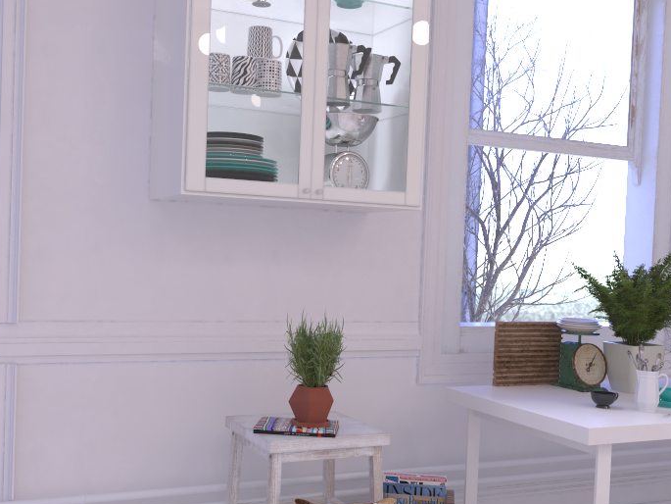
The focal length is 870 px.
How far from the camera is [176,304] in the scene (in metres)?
2.94

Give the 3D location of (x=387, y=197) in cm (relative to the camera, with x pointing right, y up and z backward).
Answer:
(17, 18, -284)

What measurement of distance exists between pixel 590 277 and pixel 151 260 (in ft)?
5.13

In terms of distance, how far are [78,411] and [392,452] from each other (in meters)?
1.20

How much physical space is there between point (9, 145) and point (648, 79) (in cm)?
281

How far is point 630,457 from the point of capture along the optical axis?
385 cm

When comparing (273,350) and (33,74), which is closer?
(33,74)

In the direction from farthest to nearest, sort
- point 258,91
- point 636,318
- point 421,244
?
point 421,244, point 636,318, point 258,91

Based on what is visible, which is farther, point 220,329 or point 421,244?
point 421,244

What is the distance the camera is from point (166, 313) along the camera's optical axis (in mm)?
2925

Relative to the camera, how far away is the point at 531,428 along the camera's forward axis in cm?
280

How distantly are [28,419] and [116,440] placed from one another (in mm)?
290

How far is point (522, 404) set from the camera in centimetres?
278

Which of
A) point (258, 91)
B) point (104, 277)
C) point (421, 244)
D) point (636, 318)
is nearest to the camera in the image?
point (258, 91)

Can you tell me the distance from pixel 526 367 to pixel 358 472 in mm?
743

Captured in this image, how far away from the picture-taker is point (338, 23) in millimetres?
2750

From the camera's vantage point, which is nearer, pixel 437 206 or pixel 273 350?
pixel 273 350

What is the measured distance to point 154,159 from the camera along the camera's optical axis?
9.34 feet

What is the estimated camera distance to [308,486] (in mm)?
3166

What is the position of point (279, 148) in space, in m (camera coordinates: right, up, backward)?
(-0.17, 0.32, -2.67)

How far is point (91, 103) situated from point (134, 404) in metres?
1.00

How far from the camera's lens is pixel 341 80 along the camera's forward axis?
2759 mm

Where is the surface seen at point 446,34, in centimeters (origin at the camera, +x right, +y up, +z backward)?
(43, 84, -338)
